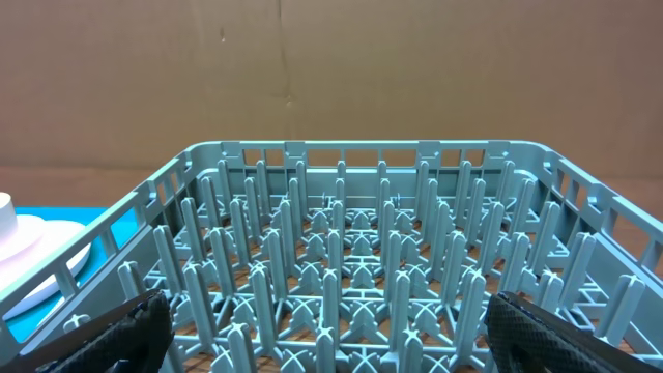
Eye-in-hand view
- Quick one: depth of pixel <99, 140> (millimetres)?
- 672 mm.
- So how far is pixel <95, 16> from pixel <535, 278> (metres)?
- 0.746 m.
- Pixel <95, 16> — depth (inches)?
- 22.2 in.
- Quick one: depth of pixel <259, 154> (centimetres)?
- 50.9 cm.
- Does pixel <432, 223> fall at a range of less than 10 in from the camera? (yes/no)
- No.
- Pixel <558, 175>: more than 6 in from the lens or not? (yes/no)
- Yes.
